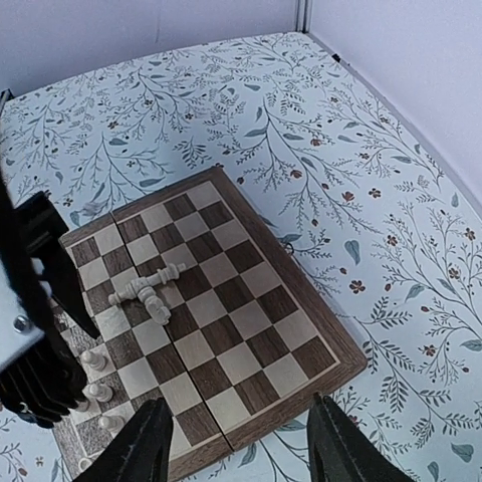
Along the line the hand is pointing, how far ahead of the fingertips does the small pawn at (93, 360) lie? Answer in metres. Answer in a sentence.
Only counting the approach direction, the small pawn at (93, 360) is forward of the fingertip plane by 0.148 m.
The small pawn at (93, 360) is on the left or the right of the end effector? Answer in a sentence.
Aligning the TCP with the small pawn at (93, 360) requires a shift to the left.
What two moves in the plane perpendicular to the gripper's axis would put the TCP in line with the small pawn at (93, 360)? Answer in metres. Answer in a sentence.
The alignment correction needed for the small pawn at (93, 360) in the gripper frame is 0.128 m left and 0.135 m down.
